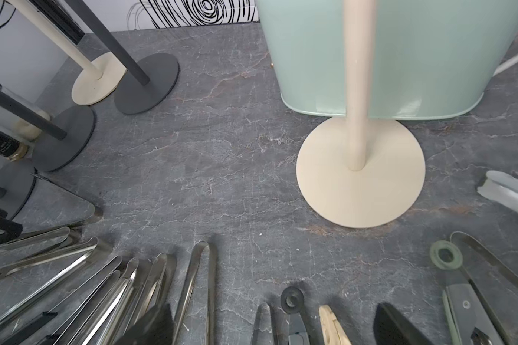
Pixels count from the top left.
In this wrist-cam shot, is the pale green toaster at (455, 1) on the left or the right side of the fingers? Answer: Right
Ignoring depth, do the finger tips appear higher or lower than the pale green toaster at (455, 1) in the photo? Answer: Lower
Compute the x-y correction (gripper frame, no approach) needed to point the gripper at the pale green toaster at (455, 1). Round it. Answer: Right 13 cm; up 11 cm
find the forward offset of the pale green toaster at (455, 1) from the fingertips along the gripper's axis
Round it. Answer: About 15 cm
